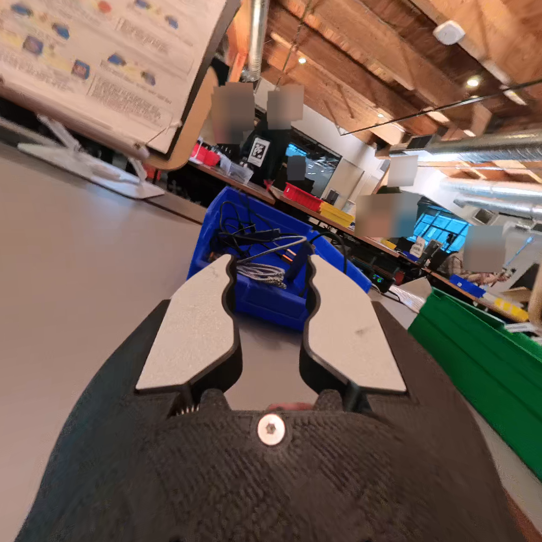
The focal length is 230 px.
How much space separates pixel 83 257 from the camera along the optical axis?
0.797 ft

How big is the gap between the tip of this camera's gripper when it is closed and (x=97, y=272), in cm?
19.7

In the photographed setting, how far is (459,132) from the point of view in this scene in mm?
4560

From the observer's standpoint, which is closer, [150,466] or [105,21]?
[150,466]

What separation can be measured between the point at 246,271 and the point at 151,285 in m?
0.106

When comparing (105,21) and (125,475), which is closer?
(125,475)

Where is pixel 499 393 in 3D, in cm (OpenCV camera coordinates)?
(29.3, 15.7, 29.2)

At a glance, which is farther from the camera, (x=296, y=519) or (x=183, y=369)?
(x=183, y=369)

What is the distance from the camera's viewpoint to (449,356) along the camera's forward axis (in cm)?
36.1

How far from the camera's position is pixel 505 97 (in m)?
3.489

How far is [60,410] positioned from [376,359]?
166 millimetres

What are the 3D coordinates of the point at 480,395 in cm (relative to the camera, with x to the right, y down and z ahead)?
(28.6, 17.0, 31.0)

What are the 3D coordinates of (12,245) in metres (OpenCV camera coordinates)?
(-0.241, -0.024, 0.213)

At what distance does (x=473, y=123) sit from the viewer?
4034mm

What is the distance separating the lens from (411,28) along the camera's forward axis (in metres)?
3.221

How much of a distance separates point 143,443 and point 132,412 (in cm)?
1.2

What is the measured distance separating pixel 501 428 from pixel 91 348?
45.3 cm

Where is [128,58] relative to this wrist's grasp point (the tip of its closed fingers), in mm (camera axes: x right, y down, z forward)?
(-250, -366, 256)

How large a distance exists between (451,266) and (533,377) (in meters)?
3.434

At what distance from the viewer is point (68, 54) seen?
14.56 inches

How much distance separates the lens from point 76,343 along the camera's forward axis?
161 millimetres

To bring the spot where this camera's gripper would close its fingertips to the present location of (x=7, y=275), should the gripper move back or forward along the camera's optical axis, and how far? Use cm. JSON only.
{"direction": "forward", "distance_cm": 3.8}

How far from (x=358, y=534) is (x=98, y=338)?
197 mm

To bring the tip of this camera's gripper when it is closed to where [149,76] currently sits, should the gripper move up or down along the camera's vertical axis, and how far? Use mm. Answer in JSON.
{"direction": "up", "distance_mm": 343}

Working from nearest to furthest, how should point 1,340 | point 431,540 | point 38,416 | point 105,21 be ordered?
point 431,540 → point 38,416 → point 1,340 → point 105,21

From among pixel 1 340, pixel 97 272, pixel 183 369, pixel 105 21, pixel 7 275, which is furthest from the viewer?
pixel 105 21

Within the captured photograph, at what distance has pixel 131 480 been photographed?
0.043m
